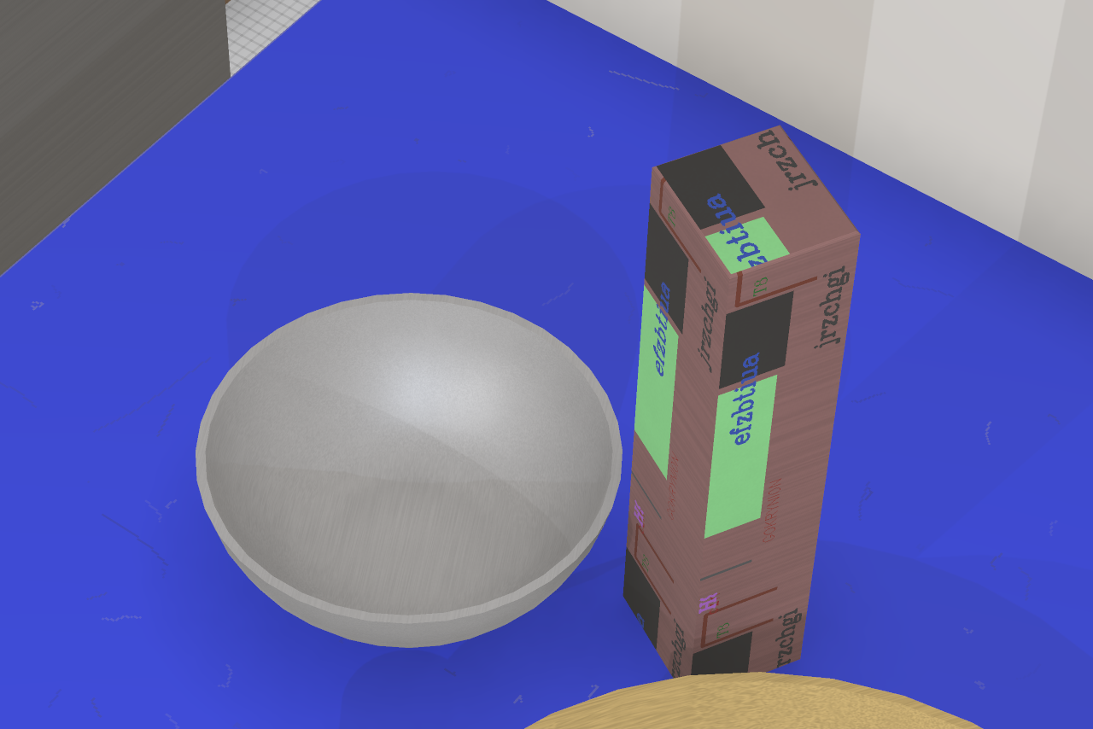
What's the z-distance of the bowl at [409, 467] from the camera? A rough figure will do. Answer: The bowl at [409, 467] lies at roughly 40 in from the camera.
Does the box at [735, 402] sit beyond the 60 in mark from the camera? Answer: Nope
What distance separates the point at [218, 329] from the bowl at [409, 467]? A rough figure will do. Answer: The vector from the point at [218, 329] to the bowl at [409, 467] has a length of 4 in.
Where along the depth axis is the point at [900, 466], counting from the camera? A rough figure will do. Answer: The camera is separated from the point at [900, 466] by 40 in.
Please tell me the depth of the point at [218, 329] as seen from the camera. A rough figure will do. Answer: The camera sees the point at [218, 329] at a depth of 42 in.
